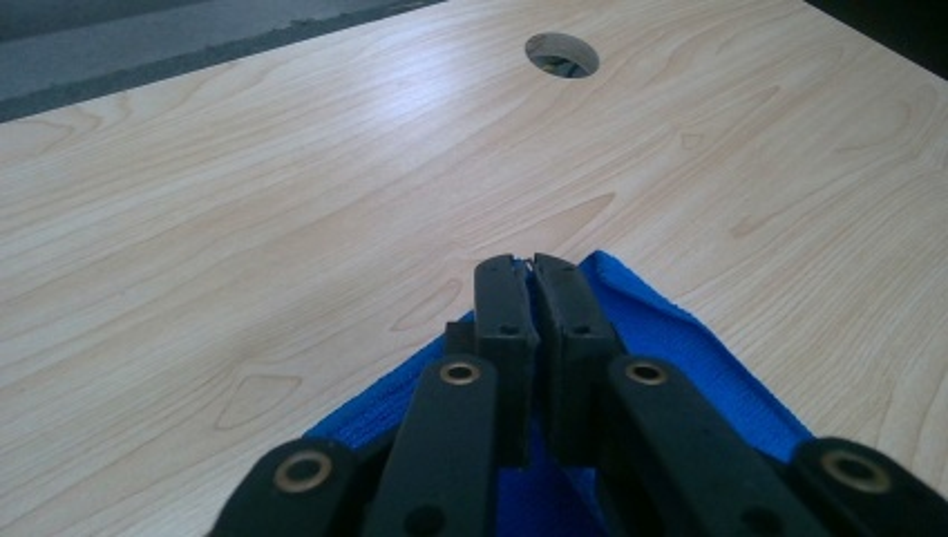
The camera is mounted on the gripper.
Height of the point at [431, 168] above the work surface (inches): 0.0
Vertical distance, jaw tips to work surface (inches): 3.1
